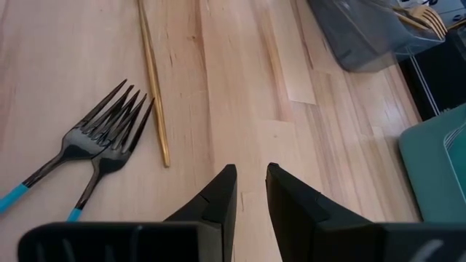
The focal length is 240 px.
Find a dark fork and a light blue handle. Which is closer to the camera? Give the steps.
Dark fork: at (109, 162), depth: about 14.5 cm
Light blue handle: at (13, 196), depth: about 11.6 cm
Depths: 11.6 < 14.5
Closer: light blue handle
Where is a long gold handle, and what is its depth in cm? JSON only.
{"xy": [143, 19], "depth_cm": 19.7}
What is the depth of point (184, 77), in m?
0.197
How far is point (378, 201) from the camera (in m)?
0.261
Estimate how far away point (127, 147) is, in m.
0.154
